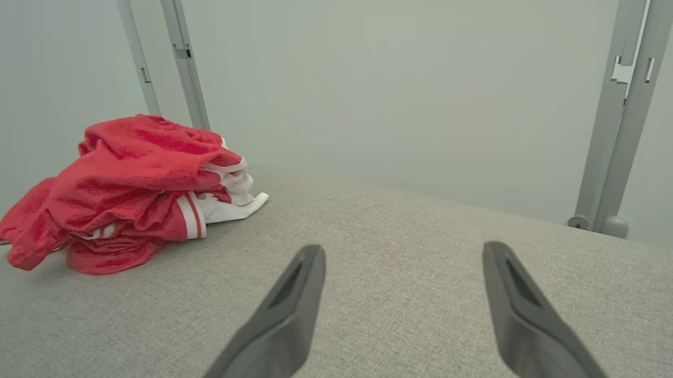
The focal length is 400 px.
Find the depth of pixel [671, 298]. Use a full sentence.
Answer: In camera coordinates, pixel [671, 298] has a depth of 0.265 m.
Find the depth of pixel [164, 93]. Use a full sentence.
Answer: In camera coordinates, pixel [164, 93] has a depth of 1.101 m.
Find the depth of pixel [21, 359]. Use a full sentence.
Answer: In camera coordinates, pixel [21, 359] has a depth of 0.301 m.
